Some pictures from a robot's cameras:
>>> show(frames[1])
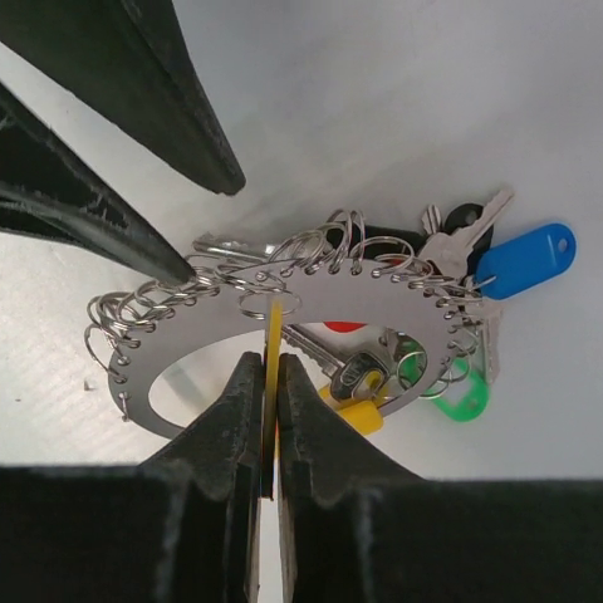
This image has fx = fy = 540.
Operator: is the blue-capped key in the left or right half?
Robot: Right.
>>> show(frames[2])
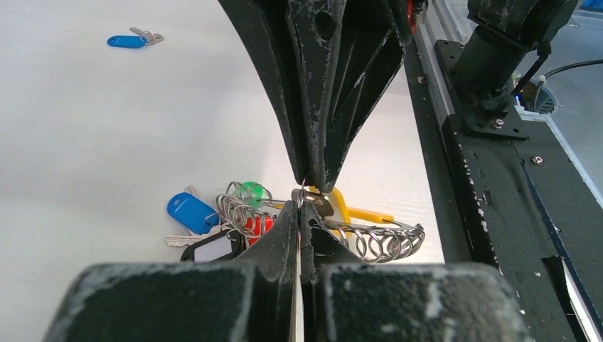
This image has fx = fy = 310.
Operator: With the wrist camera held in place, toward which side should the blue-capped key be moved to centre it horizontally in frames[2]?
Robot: Right.
